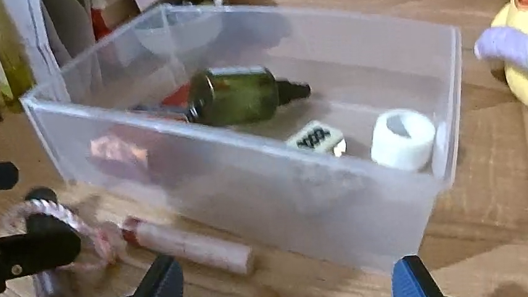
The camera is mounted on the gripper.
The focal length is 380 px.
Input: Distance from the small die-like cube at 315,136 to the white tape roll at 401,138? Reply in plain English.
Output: 5.4 centimetres or so.
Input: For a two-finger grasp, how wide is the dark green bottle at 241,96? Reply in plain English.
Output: Around 3.9 centimetres across.
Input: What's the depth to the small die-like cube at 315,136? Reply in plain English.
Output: The depth is 24.0 centimetres.
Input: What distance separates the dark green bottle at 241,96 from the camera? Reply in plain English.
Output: About 24.9 centimetres from the camera.
